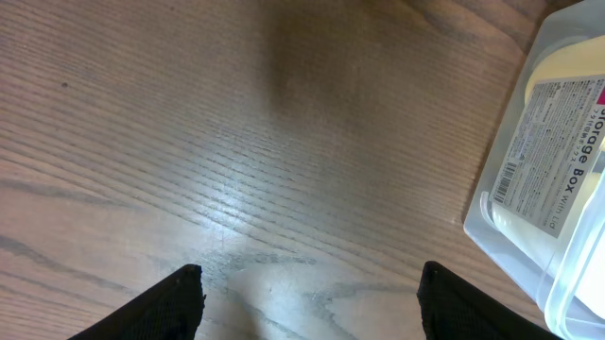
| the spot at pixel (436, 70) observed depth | 8.2 inches |
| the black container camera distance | No black container visible |
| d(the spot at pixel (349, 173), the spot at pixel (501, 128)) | 4.5 inches |
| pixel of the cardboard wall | Not in view |
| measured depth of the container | 6.4 inches |
